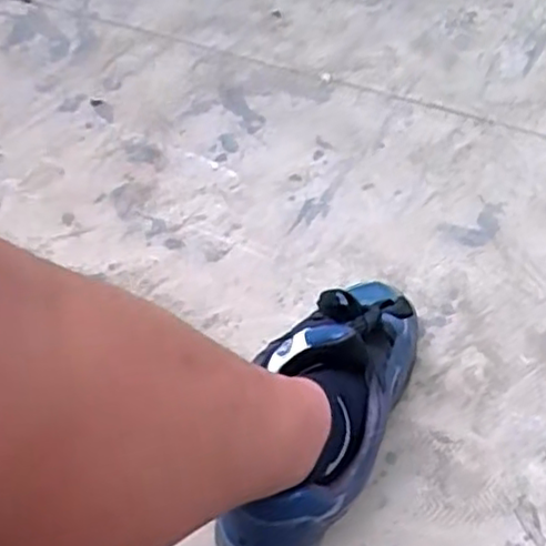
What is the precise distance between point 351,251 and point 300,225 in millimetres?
64

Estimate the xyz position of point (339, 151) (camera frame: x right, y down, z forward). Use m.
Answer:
(0.080, -0.148, 0.886)

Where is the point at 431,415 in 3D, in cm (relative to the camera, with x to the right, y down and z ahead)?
(13.6, 12.3, 63.3)

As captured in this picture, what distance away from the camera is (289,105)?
94.0 centimetres

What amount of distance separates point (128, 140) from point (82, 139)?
51 mm

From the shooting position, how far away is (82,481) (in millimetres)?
251

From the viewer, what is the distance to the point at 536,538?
0.57 metres

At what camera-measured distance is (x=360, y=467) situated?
1.682 ft

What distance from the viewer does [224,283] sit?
0.73m

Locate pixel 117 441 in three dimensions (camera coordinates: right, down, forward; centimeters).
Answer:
(-5.3, 5.7, 25.9)

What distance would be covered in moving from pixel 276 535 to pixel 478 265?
37.7 cm

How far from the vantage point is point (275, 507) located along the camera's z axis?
0.49 m

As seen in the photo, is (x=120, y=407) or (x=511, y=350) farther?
(x=511, y=350)

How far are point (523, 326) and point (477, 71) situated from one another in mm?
458

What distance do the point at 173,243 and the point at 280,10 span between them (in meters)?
0.54

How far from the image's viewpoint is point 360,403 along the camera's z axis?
531 millimetres

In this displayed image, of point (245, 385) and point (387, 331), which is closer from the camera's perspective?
point (245, 385)

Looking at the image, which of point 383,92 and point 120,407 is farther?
point 383,92

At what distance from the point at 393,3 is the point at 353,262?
1.985ft

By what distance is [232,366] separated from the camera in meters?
0.38

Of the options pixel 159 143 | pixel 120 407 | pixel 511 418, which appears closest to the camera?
pixel 120 407

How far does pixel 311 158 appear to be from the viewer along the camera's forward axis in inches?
34.28

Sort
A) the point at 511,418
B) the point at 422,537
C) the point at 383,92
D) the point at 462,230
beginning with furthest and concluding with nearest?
the point at 383,92, the point at 462,230, the point at 511,418, the point at 422,537
